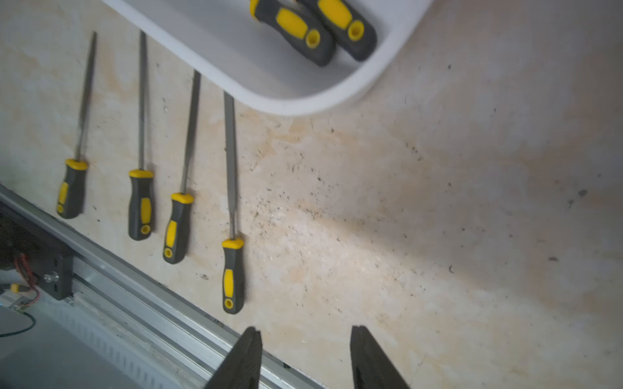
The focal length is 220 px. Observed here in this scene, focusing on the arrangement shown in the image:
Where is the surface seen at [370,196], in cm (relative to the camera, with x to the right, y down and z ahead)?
(4.2, -0.3, 14.6)

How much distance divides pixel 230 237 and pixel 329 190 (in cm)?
9.6

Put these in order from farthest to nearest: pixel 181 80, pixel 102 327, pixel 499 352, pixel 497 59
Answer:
pixel 102 327 > pixel 181 80 > pixel 499 352 > pixel 497 59

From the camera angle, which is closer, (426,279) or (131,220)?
(426,279)

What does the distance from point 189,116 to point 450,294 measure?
0.751ft

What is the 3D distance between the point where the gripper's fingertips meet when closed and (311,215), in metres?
0.08

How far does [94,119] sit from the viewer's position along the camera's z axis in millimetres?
214

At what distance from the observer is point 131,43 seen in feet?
0.60

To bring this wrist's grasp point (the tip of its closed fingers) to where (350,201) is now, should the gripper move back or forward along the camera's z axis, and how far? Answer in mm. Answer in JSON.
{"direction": "forward", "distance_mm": 56}

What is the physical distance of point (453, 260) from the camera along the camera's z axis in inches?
5.45

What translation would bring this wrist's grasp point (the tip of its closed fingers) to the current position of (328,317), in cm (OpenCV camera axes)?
(1.6, 3.5, 7.8)

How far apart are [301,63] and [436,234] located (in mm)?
131

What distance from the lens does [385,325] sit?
160 mm

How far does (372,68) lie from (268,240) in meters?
0.14

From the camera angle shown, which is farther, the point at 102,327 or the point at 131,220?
the point at 102,327

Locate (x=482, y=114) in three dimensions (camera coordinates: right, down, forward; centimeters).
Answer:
(9.6, -4.5, 12.0)

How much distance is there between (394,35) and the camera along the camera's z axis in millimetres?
71

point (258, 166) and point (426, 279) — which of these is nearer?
point (426, 279)

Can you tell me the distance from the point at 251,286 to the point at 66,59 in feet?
0.89

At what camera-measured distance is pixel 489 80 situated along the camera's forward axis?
116 mm

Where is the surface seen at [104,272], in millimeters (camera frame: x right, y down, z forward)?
(-230, 74, 247)

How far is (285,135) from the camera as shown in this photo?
15.7 cm

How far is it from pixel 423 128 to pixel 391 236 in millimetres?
66

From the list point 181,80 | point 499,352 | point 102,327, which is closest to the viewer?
point 499,352

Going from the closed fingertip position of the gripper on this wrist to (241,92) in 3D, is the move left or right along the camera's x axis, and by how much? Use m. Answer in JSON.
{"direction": "left", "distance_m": 0.029}

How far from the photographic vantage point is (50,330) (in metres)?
0.29

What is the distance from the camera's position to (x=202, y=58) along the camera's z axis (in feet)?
0.32
